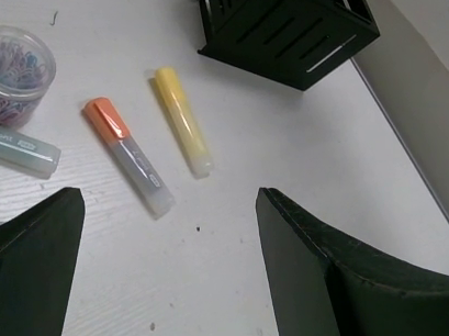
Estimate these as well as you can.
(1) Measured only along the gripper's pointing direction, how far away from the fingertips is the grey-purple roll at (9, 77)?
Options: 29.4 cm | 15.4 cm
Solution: 15.4 cm
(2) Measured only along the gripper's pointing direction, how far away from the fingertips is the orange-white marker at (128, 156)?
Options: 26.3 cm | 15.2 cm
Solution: 15.2 cm
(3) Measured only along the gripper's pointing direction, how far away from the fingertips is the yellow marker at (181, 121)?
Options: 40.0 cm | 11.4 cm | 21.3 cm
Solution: 21.3 cm
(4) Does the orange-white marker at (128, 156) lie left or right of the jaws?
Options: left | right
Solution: left
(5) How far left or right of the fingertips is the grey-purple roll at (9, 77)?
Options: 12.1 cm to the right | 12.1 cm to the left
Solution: 12.1 cm to the left
